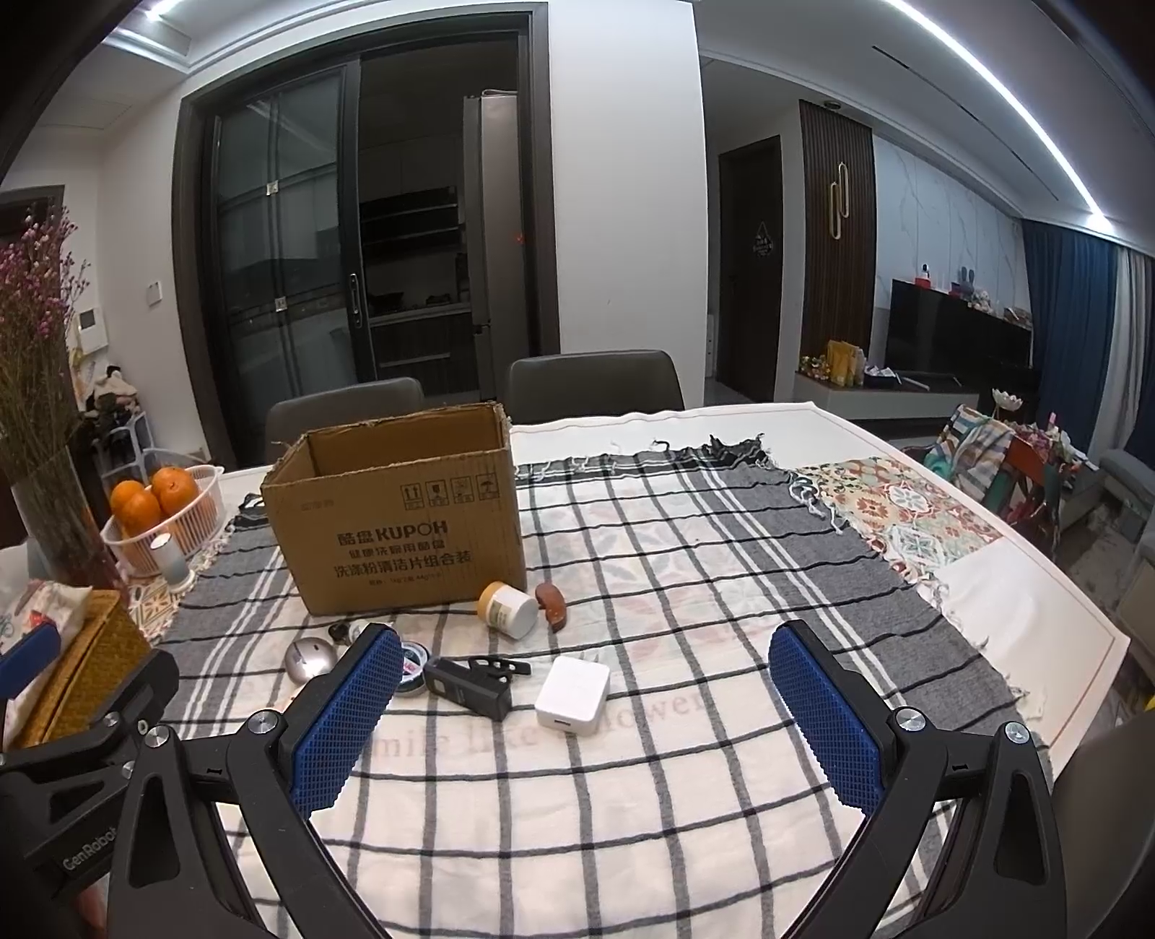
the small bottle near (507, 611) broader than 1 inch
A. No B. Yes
B
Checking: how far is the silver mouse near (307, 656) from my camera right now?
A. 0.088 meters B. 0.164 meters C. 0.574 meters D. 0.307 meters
D
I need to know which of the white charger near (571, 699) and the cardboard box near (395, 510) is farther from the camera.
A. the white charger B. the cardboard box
B
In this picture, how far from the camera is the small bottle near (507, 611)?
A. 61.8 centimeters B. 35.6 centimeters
B
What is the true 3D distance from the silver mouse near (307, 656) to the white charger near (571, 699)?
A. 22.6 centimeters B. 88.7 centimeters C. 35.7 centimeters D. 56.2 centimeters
A
